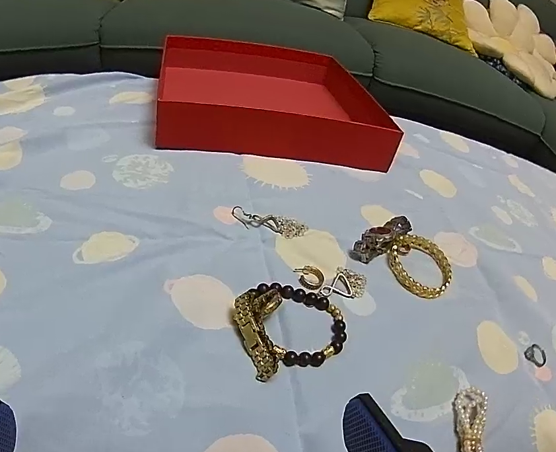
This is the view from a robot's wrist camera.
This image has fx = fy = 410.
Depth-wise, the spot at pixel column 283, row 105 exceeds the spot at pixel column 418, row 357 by 256 mm.
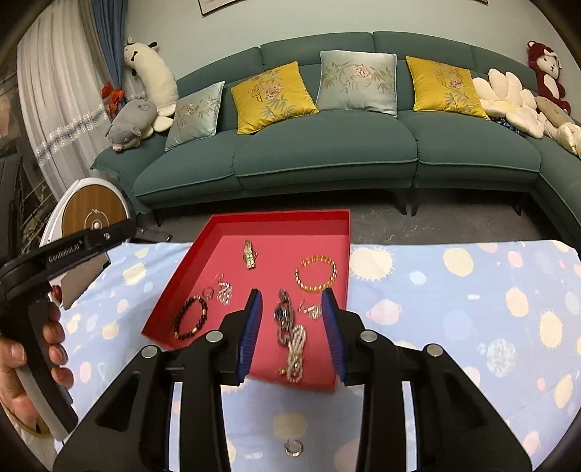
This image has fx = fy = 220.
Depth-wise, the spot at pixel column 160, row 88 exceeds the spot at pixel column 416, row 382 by 1196 mm.
